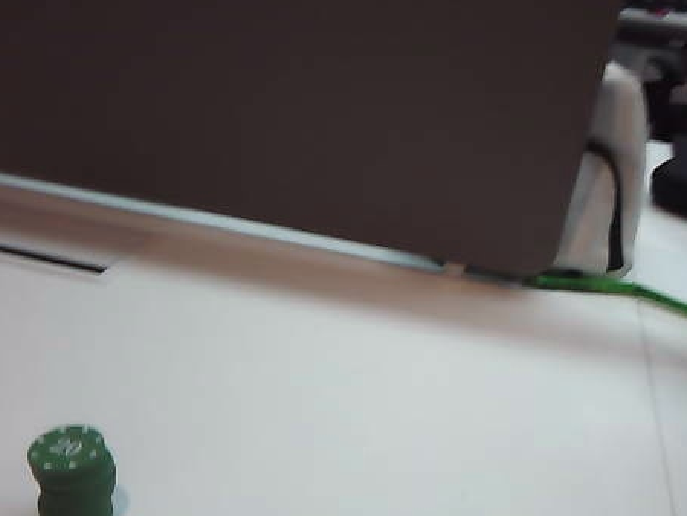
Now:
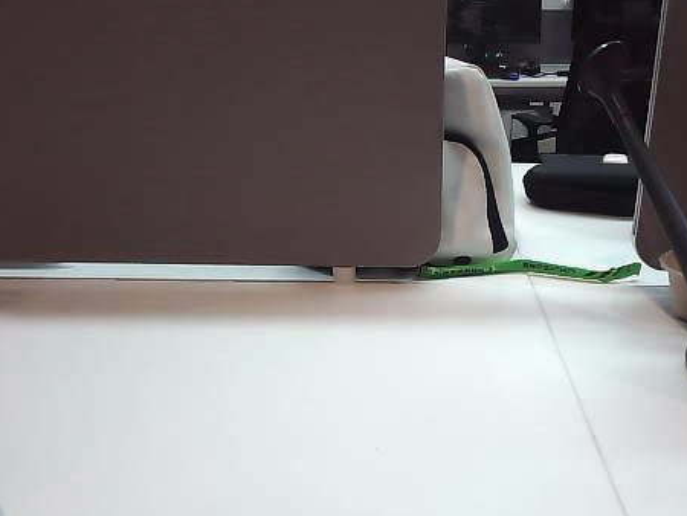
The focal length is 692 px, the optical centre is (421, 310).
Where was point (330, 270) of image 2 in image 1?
[441, 264]
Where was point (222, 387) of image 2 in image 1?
[326, 388]
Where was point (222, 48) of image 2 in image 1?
[376, 34]
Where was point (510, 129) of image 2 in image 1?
[645, 70]
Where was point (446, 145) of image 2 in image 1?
[584, 157]
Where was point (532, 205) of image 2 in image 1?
[655, 203]
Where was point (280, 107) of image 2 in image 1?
[422, 102]
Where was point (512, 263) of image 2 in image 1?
[623, 285]
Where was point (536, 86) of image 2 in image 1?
[683, 26]
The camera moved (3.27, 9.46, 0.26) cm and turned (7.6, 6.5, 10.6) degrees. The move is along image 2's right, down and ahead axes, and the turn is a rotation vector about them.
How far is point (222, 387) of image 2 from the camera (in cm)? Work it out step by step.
Same point in image 1: (326, 388)
Lens distortion: small
With the camera's turn undone = (326, 388) rotated by (-7.6, -6.5, -10.6) degrees = (267, 510)
Shift in y = 510 - 387 = 123 px
Pixels from centre = 510 - 310 = 200 px
Depth = (focal length * move down - pixels from centre * move ahead) / shift = (692 * 9.46 - 200 * 0.26) / 123 = (6546.32 - 52) / 123 = 6494.32 / 123 = 52.8 cm
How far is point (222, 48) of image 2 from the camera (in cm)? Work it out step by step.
Same point in image 1: (376, 34)
Lens distortion: small
With the camera's turn undone = (376, 34) rotated by (-7.6, -6.5, -10.6) degrees = (259, 151)
Shift in y = 151 - 48 = 103 px
Pixels from centre = 151 - 310 = -159 px
Depth = (focal length * move down - pixels from centre * move ahead) / shift = (692 * 9.46 - (-159) * 0.26) / 103 = (6546.32 - (-41.34)) / 103 = 6587.66 / 103 = 64.0 cm
